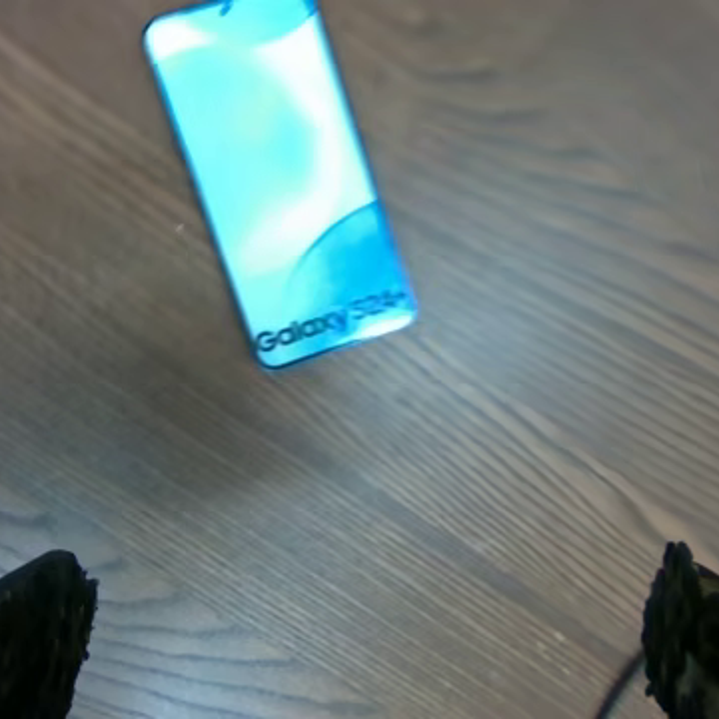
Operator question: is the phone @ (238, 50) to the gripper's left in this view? yes
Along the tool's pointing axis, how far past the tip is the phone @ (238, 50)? Only counting the approach direction, the phone @ (238, 50) is forward of the fingertip plane by 9.2 in.
